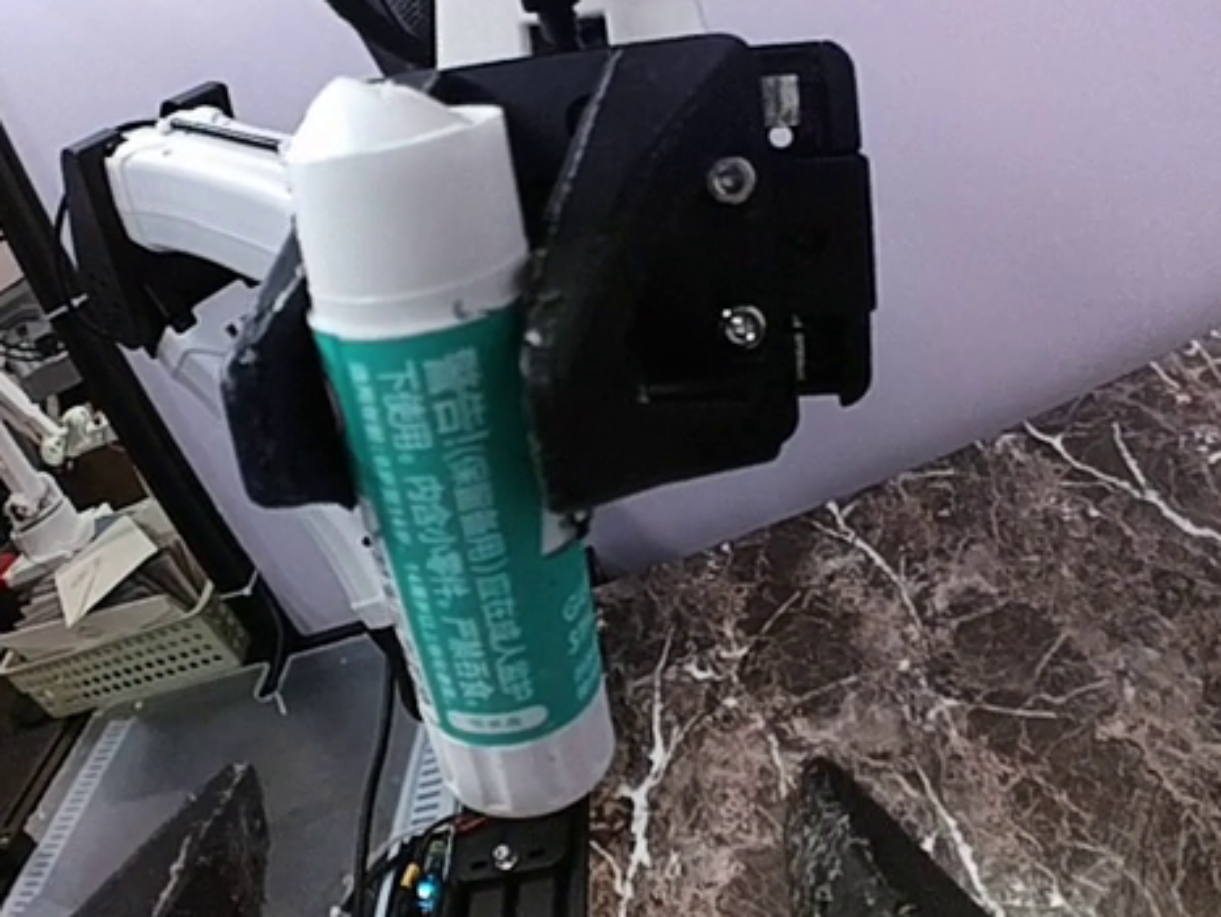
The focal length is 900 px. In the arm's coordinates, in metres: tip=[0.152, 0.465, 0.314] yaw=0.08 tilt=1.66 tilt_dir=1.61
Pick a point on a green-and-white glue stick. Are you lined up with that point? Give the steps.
Green-and-white glue stick: pixel (457, 483)
Going straight down, the gripper lands at: (526, 808)
Gap right in the picture ≈ 0.010 m, after correcting for the viewing angle (in raw pixels, the point is left of the landing spot)
Gap up in the picture ≈ 0.003 m
Picture right, in the arm's axes = (cos(yaw), sin(yaw)) = (cos(0.08), sin(0.08)) = (0.997, 0.080)
Picture up, in the arm's axes = (-sin(yaw), cos(yaw)) = (-0.080, 0.997)
Move = gap right × picture right + gap up × picture up = 0.010 × (0.997, 0.080) + 0.003 × (-0.080, 0.997) = (0.010, 0.004) m
Goal = tip + move = (0.152, 0.465) + (0.010, 0.004) = (0.162, 0.469) m
Length of the move = √(0.010² + 0.004²) = 0.011 m
Lined up (within 0.02 m)? 0.011 < 0.02, so yes
